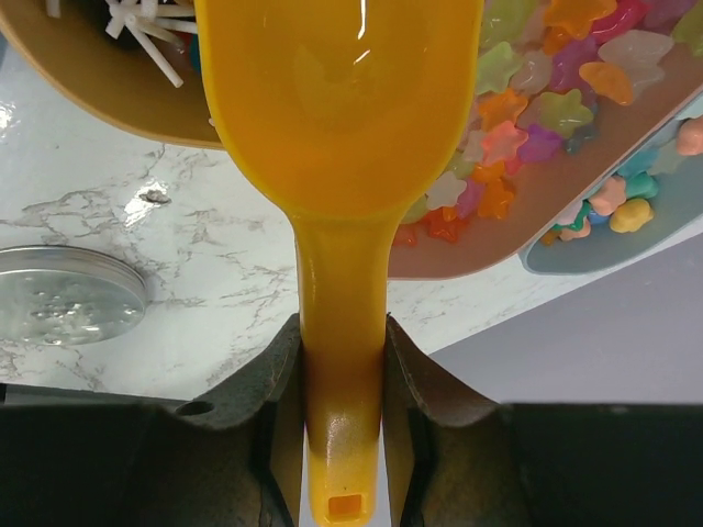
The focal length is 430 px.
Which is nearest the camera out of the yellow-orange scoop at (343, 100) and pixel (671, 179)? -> The yellow-orange scoop at (343, 100).
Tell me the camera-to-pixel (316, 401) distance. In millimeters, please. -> 114 millimetres.
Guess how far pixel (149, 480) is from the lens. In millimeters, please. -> 35 millimetres.
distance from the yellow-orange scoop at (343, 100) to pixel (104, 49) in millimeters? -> 79 millimetres.
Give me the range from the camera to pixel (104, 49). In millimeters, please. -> 117 millimetres.
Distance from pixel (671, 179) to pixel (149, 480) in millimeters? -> 294 millimetres.
